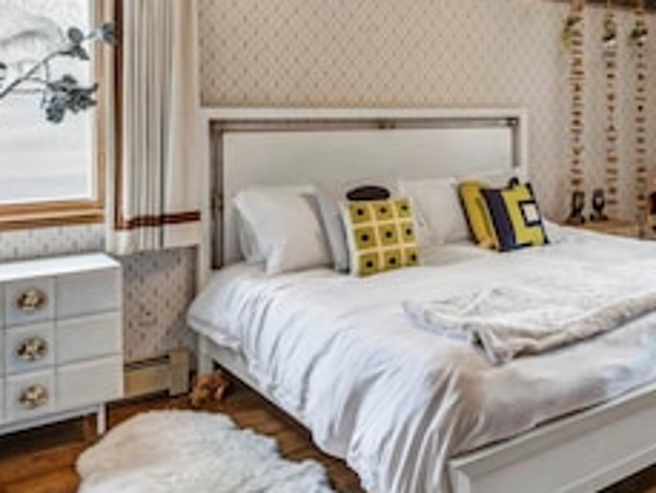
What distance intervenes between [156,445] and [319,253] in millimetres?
987

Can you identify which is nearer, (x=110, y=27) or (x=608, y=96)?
(x=110, y=27)

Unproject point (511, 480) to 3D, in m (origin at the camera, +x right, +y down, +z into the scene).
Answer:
(0.55, 0.68, 2.33)

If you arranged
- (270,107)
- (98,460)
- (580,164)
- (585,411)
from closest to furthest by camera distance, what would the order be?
1. (585,411)
2. (98,460)
3. (270,107)
4. (580,164)

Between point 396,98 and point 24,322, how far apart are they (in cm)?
217

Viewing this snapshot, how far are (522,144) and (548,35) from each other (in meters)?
0.84

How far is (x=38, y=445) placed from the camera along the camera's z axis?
371 cm

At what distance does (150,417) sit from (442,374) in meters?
1.87

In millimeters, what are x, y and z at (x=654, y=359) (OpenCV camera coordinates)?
(1121, 401, 2556)

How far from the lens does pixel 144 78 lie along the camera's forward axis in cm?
381

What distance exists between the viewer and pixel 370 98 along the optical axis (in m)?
4.46

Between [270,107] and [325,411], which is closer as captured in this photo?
[325,411]

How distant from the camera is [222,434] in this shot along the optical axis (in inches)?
140

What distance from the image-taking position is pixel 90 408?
362cm

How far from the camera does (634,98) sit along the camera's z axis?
5.49 metres

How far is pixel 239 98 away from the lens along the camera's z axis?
13.6ft

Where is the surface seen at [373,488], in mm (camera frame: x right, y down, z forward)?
(163, 692, 2437)

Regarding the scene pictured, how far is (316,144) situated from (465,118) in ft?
3.32

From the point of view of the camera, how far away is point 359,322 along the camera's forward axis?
285 centimetres

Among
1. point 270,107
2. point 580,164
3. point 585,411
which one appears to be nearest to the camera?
point 585,411

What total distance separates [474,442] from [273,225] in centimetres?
180

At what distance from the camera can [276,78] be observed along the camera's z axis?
4216mm

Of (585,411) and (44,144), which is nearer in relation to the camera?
(585,411)
